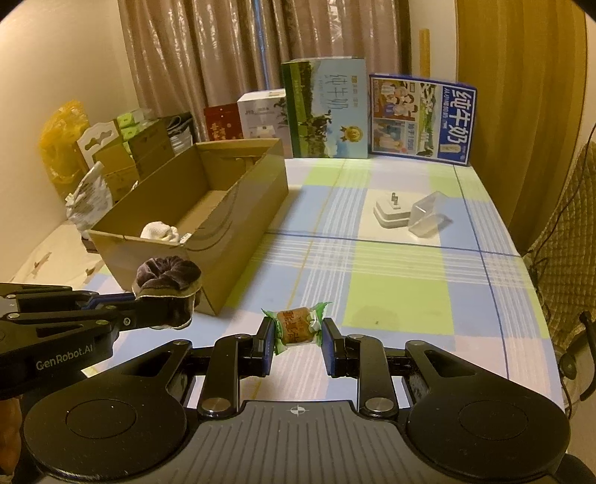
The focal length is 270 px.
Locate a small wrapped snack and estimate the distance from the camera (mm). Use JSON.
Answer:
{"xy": [296, 325], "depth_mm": 137}

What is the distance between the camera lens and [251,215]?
440 mm

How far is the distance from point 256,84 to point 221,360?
1.76m

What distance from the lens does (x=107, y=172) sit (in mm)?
1112

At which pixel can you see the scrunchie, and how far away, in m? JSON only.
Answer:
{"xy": [168, 277], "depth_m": 0.178}

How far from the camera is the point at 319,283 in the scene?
40.7 cm

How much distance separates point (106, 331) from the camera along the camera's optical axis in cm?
10.9

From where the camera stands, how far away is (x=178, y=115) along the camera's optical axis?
1517 millimetres

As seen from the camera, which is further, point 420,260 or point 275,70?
point 275,70

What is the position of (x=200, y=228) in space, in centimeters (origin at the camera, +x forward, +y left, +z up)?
(31.2, 11.3, 3.4)

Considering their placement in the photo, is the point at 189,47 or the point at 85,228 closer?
the point at 85,228

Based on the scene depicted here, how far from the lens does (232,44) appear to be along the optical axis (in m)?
1.27

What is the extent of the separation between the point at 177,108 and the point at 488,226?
198.6 cm

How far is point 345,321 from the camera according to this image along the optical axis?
0.35 m

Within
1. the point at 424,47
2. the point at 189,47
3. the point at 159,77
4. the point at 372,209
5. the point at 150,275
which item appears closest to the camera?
the point at 150,275

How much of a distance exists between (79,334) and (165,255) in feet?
0.76

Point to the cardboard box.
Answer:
(209, 209)

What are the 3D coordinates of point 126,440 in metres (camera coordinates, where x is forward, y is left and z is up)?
(0.039, 0.034, -0.037)

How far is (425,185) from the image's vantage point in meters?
0.58

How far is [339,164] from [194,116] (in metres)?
1.36
